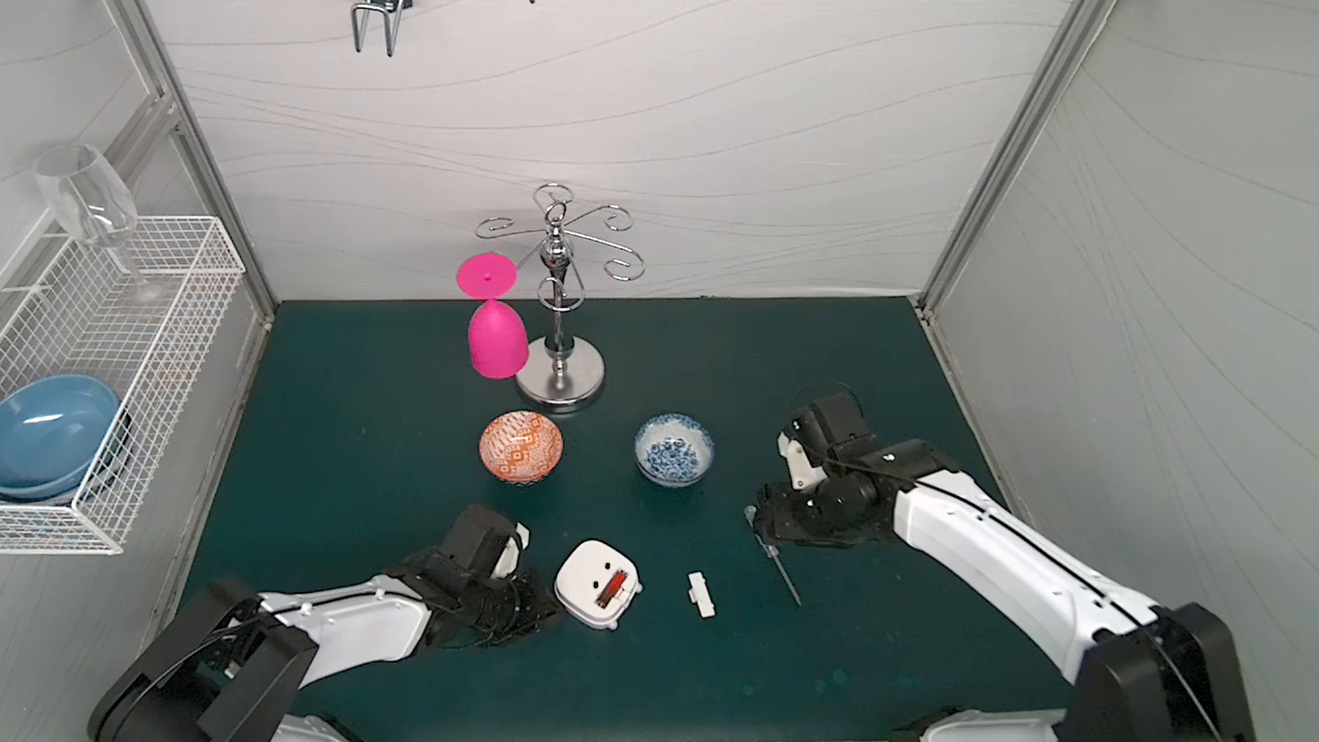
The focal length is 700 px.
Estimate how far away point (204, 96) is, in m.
0.957
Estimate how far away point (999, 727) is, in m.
0.574
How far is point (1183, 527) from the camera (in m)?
0.764
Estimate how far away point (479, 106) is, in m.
0.974
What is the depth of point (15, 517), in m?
0.554
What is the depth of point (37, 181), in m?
0.652
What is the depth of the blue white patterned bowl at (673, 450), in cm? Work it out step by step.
Actual size ≈ 10.7 cm
Endpoints: (673, 412), (673, 487)
Apparent size = 487 - 412 = 75 px
Depth = focal length · actual size / apparent size = 700 · 10.7 / 75 = 99.9 cm
